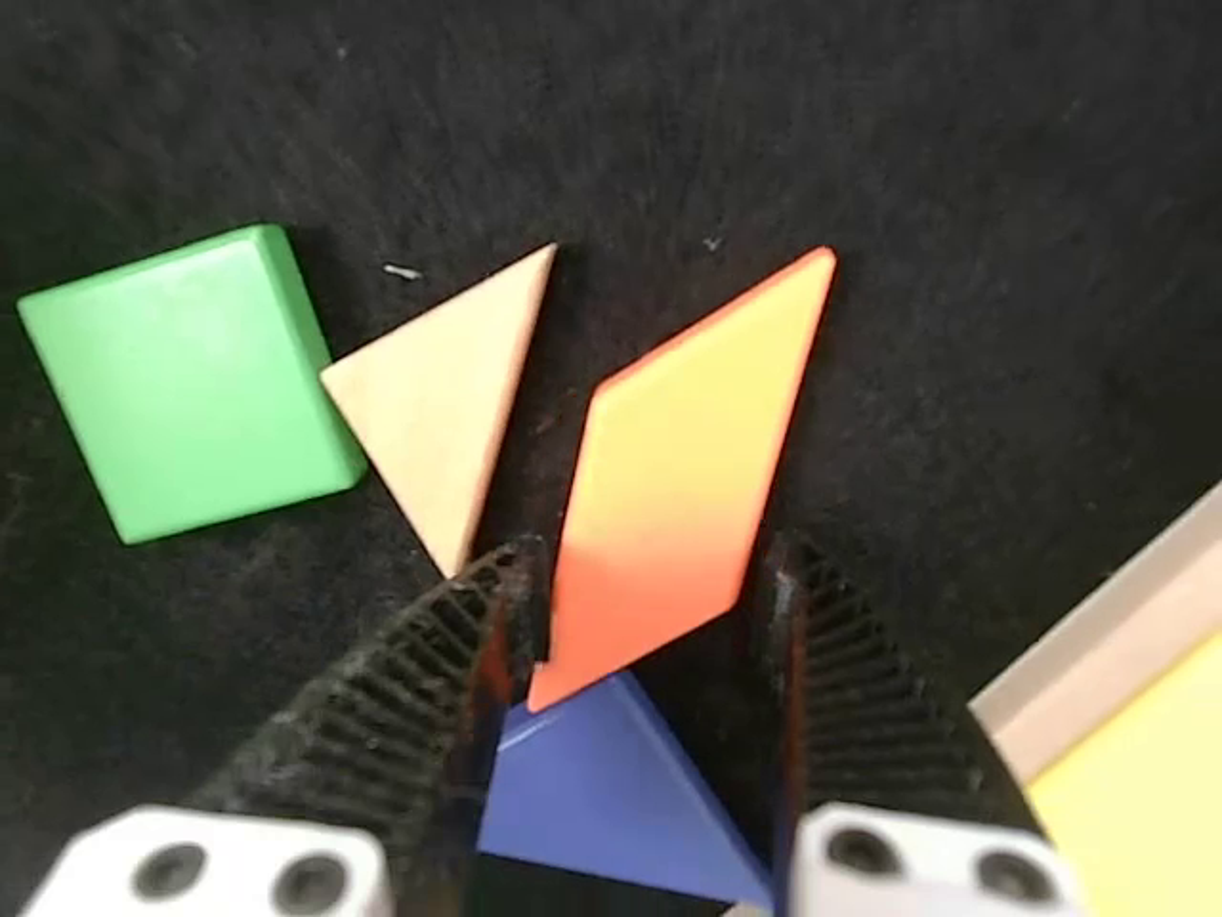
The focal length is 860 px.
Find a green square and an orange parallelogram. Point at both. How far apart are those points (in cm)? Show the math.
Green square: pixel (184, 354), depth: about 11.2 cm
Orange parallelogram: pixel (684, 428), depth: about 11.7 cm
Gap across the image: about 6.6 cm
Depth gap = 11.7 - 11.2 = 0.5 cm
Total distance = sqrt(gap across the image^2 + depth gap^2) = sqrt(6.6^2 + 0.5^2) = 6.6 cm
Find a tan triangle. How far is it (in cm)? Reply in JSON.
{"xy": [422, 392], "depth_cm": 11.5}
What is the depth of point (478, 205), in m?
0.114
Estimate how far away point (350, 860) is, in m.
0.074
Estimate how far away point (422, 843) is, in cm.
8.1
